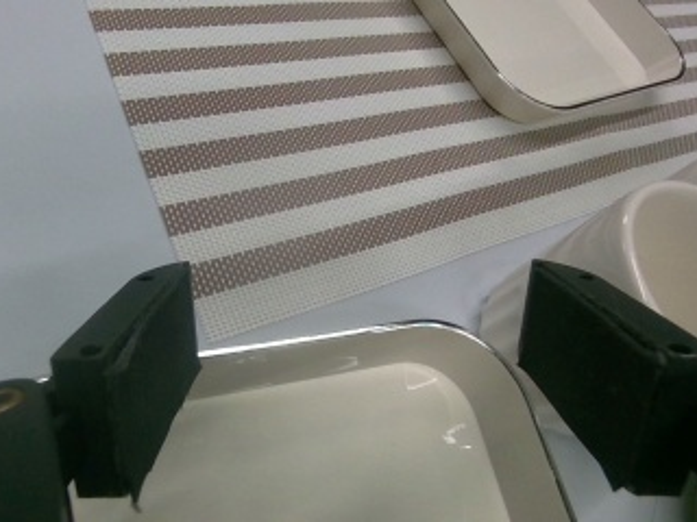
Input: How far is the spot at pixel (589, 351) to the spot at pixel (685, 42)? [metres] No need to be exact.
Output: ~0.36m.
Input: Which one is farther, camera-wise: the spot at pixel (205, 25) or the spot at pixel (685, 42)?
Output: The spot at pixel (685, 42).
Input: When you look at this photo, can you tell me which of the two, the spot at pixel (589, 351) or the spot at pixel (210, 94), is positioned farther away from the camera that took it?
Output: The spot at pixel (210, 94).
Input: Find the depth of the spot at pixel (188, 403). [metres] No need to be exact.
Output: ~0.13m.
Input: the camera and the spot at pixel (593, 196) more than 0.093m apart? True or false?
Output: True.
